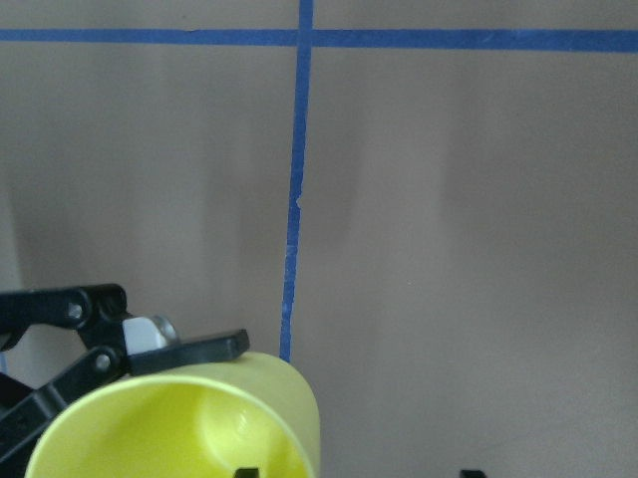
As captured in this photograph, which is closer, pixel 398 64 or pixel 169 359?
pixel 169 359

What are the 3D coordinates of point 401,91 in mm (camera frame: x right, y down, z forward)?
(48, -85, 268)

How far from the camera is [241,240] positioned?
0.348 meters

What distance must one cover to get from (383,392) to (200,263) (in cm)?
17.4

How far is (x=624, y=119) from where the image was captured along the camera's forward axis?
22.2 centimetres

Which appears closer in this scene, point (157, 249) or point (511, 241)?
point (511, 241)

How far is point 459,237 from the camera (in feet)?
0.892

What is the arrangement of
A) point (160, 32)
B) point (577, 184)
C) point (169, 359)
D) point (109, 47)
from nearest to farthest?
point (169, 359), point (577, 184), point (160, 32), point (109, 47)

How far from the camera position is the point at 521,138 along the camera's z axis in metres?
0.245

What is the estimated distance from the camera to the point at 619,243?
0.235 metres

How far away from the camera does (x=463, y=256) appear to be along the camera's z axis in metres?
0.273

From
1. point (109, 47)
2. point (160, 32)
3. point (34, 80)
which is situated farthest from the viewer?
point (34, 80)

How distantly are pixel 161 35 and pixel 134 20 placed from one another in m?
0.031

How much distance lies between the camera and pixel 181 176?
362 millimetres

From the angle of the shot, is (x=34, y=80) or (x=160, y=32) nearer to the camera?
(x=160, y=32)

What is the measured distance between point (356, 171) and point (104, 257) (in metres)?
0.269

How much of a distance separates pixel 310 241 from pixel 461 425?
0.156 metres

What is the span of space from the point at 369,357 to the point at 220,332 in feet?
0.431

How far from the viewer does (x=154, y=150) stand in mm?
369

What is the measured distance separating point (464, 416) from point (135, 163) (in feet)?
1.036

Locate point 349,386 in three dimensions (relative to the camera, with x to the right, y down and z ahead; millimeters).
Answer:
(22, 108, 333)

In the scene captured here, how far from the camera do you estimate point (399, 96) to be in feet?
0.884

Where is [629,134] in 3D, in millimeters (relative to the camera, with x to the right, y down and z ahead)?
(151, -50, 222)
